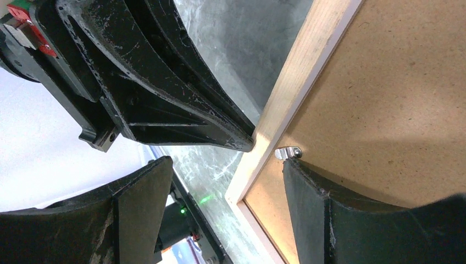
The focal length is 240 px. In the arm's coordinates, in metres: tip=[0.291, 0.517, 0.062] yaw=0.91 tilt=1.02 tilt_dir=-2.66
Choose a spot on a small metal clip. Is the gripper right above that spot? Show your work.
Small metal clip: at (287, 152)
Spot straight below the gripper: (250, 152)
Gap right in the image ≈ 0.020 m
Gap up in the image ≈ 0.005 m
Image right, in the arm's axes = (cos(yaw), sin(yaw)) = (cos(0.91), sin(0.91)) = (0.614, 0.790)
Image up, in the arm's axes = (-sin(yaw), cos(yaw)) = (-0.790, 0.614)
Move = gap right × image right + gap up × image up = 0.020 × (0.614, 0.790) + 0.005 × (-0.790, 0.614) = (0.008, 0.019) m
Target = tip + move = (0.291, 0.517) + (0.008, 0.019) = (0.299, 0.536) m
Length of the move = √(0.008² + 0.019²) = 0.021 m
Lined up (within 0.02 m)? 0.021 ≥ 0.02, so no
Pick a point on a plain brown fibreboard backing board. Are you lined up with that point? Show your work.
Plain brown fibreboard backing board: at (376, 128)
Spot straight below the gripper: (250, 152)
Gap right in the image ≈ 0.064 m
Gap up in the image ≈ 0.041 m
Image right, in the arm's axes = (cos(yaw), sin(yaw)) = (cos(0.91), sin(0.91)) = (0.614, 0.790)
Image up, in the arm's axes = (-sin(yaw), cos(yaw)) = (-0.790, 0.614)
Move = gap right × image right + gap up × image up = 0.064 × (0.614, 0.790) + 0.041 × (-0.790, 0.614) = (0.007, 0.076) m
Target = tip + move = (0.291, 0.517) + (0.007, 0.076) = (0.298, 0.593) m
Length of the move = √(0.007² + 0.076²) = 0.076 m
Lined up (within 0.02 m)? 0.076 ≥ 0.02, so no
